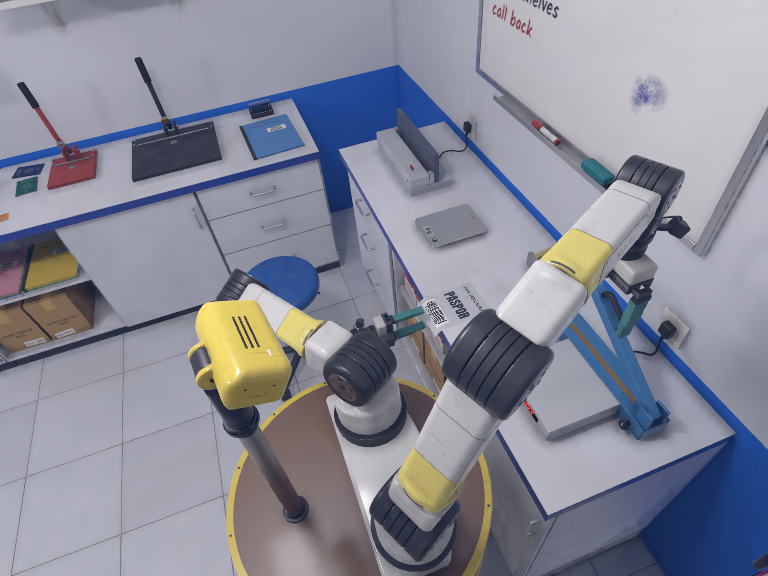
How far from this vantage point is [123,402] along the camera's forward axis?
2335 millimetres

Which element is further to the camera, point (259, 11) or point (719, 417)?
point (259, 11)

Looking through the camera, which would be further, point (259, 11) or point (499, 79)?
point (259, 11)

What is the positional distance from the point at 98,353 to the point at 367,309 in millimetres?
1414

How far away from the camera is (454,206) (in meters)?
1.86

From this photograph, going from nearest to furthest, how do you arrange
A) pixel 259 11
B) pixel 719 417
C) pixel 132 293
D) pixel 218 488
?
pixel 719 417 → pixel 218 488 → pixel 259 11 → pixel 132 293

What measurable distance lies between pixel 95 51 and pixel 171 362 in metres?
1.46

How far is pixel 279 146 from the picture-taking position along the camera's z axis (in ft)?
7.37

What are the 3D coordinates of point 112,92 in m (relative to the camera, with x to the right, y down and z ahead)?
(-1.260, -0.907, 2.279)

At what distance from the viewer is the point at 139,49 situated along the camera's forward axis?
2199mm

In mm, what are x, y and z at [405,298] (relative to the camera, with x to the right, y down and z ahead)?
(90, 44, 2067)

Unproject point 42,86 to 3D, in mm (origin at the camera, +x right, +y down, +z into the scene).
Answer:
(-1508, -890, 2169)

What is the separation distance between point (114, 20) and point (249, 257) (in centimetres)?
116.5

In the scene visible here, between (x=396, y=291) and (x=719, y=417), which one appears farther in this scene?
(x=396, y=291)

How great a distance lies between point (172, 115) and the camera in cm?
243.9

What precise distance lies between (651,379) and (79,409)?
94.81 inches

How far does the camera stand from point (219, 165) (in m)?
2.19

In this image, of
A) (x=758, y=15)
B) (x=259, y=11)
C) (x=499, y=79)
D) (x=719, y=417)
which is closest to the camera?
(x=758, y=15)

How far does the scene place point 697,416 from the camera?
122.5cm

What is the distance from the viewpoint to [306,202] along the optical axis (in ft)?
7.87

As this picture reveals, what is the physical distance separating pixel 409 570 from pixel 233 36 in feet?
7.59

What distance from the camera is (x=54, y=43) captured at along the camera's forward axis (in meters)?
2.08

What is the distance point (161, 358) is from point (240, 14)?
169.4cm
